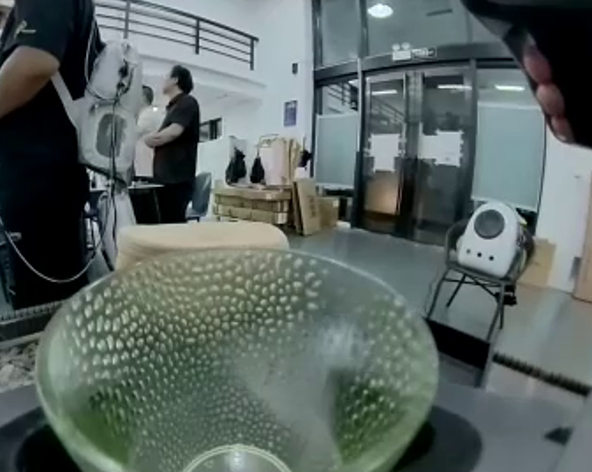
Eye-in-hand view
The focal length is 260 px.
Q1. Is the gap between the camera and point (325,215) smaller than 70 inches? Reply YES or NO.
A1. NO

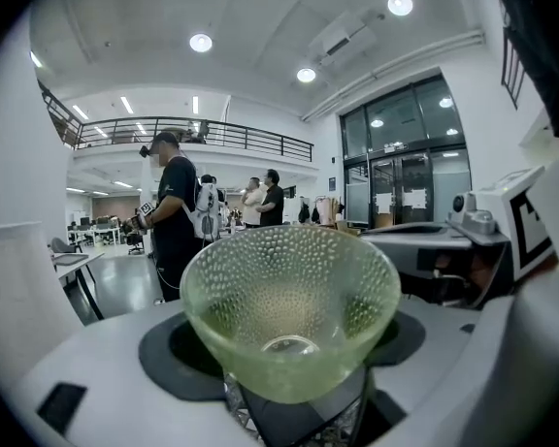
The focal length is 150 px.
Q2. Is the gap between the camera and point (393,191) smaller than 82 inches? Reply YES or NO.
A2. NO

